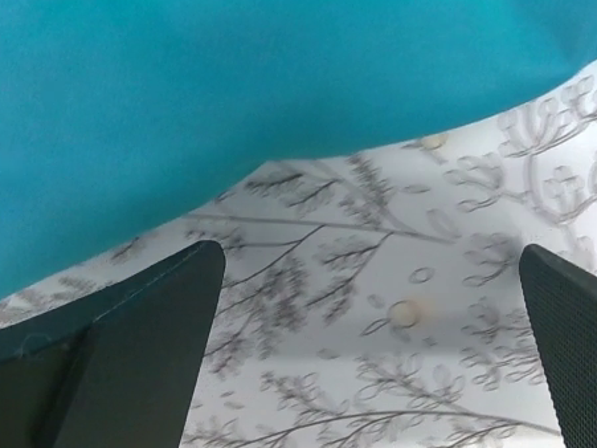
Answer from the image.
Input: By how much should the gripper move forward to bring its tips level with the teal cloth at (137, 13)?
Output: 4.5cm.
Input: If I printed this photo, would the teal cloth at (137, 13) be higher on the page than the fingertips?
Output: Yes.
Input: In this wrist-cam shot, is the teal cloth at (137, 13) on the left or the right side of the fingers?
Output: Left.
